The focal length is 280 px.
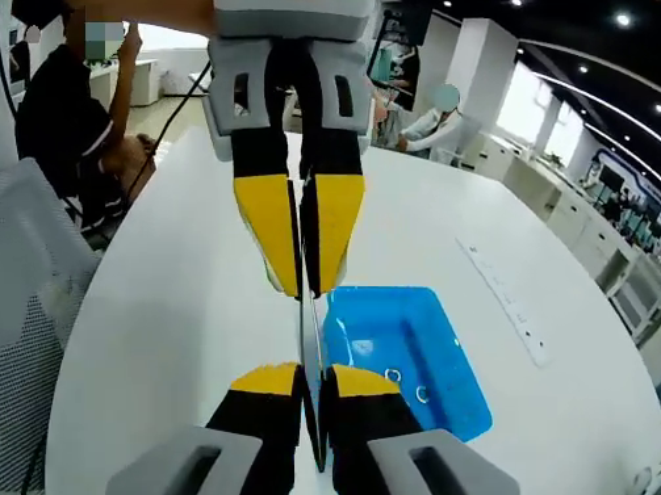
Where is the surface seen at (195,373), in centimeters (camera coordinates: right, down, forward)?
(-11.6, 11.1, 20.3)

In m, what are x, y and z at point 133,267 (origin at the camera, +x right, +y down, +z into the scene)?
(-0.229, 0.025, 0.264)

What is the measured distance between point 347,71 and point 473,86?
4.469 meters

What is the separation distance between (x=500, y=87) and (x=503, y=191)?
389.8 cm

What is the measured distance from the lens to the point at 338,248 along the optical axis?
106mm

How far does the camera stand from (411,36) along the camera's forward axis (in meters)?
1.400

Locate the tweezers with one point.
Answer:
(312, 353)

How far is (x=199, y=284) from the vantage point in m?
0.279

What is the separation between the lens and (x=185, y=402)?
7.12 inches

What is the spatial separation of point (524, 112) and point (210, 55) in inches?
236.11

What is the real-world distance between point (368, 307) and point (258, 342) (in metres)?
0.117

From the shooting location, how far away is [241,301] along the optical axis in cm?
27.9

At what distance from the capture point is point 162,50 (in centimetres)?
289.8

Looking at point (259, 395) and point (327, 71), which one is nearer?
point (259, 395)

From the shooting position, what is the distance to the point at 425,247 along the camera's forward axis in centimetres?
45.3

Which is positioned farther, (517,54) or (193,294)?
(517,54)

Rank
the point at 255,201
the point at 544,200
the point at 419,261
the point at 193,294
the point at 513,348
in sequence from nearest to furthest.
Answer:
the point at 255,201, the point at 193,294, the point at 513,348, the point at 419,261, the point at 544,200

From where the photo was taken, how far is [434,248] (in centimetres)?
45.9
